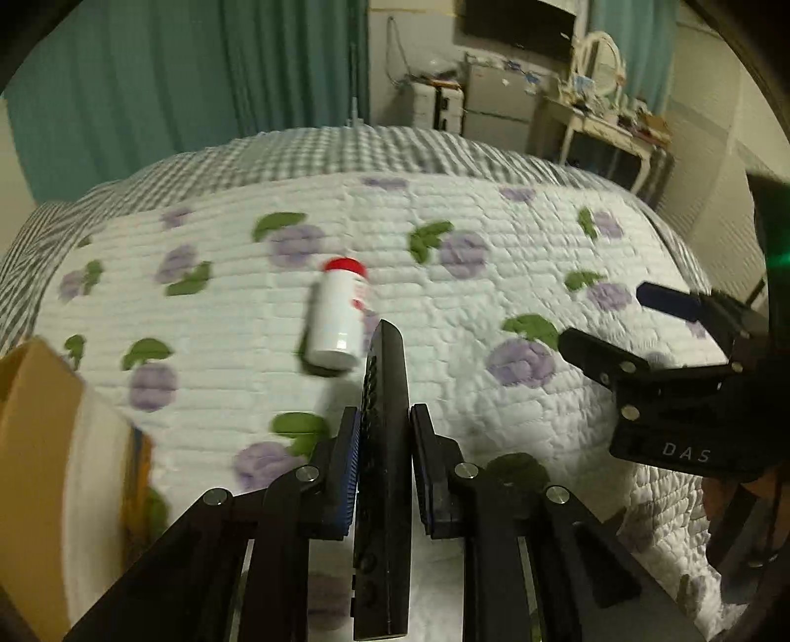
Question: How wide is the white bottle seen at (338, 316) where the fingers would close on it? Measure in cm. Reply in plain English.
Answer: Edge to edge, the white bottle seen at (338, 316) spans 4.0 centimetres.

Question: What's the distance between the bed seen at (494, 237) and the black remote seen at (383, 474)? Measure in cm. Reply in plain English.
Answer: Between the bed seen at (494, 237) and the black remote seen at (383, 474), the distance is 23.3 centimetres.

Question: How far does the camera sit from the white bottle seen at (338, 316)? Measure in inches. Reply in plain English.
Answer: In camera coordinates, the white bottle seen at (338, 316) has a depth of 7.6 inches.

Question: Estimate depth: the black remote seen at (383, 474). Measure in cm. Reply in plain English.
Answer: The black remote seen at (383, 474) lies at roughly 9.0 centimetres from the camera.

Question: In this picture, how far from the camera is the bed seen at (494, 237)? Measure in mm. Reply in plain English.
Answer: The bed seen at (494, 237) sits 252 millimetres from the camera.

